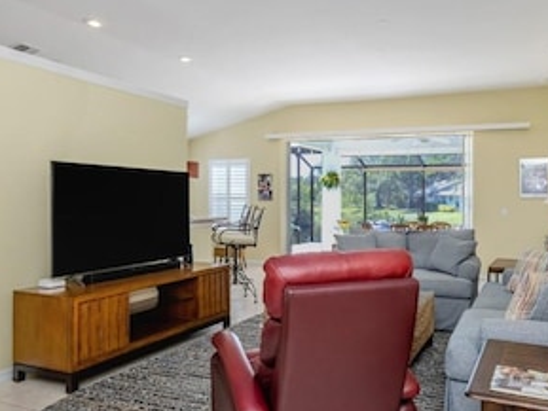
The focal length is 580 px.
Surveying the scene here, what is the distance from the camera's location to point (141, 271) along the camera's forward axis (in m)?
4.87

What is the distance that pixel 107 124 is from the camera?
4.89 m

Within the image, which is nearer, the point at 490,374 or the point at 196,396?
the point at 490,374

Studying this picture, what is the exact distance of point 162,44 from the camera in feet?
19.8

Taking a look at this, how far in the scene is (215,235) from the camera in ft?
26.0

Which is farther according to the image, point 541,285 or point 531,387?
point 541,285

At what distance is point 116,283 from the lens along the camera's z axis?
4336 millimetres

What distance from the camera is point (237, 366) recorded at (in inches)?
82.3

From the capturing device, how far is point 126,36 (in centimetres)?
572

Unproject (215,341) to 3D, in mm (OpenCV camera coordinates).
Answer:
(-233, 538, 2230)

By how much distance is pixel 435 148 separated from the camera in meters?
10.2

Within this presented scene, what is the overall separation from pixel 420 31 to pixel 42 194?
150 inches

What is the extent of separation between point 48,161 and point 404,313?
3187 millimetres

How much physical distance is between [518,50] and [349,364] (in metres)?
5.66

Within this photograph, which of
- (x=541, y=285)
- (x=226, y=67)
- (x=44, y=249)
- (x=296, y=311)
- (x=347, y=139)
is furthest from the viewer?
(x=347, y=139)

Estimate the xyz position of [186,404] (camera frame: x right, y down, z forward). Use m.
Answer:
(-0.54, 1.22, 3.42)

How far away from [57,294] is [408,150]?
25.4ft

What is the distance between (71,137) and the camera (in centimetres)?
450

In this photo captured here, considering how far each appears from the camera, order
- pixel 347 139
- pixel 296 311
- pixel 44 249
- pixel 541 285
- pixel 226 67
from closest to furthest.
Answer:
pixel 296 311 → pixel 541 285 → pixel 44 249 → pixel 226 67 → pixel 347 139

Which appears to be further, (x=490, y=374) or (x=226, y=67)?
(x=226, y=67)

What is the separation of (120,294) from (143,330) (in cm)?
61

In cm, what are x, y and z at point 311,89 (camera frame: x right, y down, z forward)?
(52, -163, 872)

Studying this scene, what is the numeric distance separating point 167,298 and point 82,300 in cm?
142
